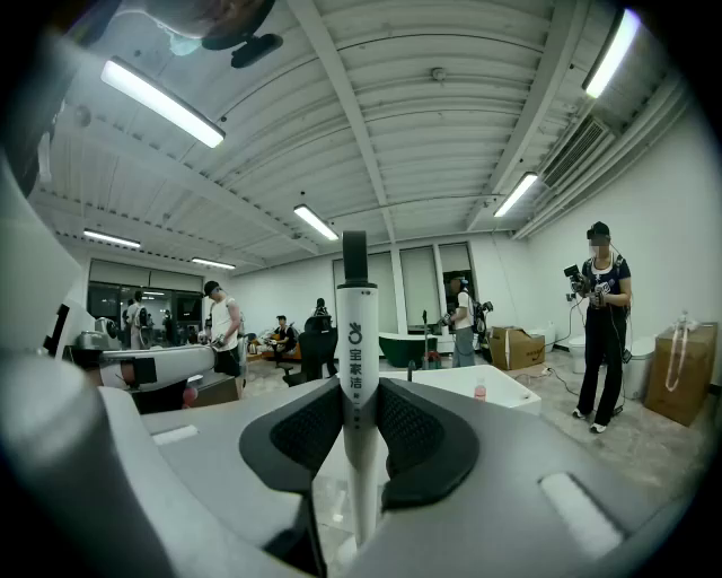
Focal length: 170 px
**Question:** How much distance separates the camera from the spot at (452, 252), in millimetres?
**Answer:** 3561mm.

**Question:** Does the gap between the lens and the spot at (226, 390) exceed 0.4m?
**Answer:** Yes.

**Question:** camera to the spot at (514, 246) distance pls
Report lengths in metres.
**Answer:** 3.038m.

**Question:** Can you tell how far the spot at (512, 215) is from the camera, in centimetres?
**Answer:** 263.4cm.

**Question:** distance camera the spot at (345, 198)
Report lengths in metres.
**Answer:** 2.376m.

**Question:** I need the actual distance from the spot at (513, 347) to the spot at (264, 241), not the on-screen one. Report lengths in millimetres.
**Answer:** 5028mm.

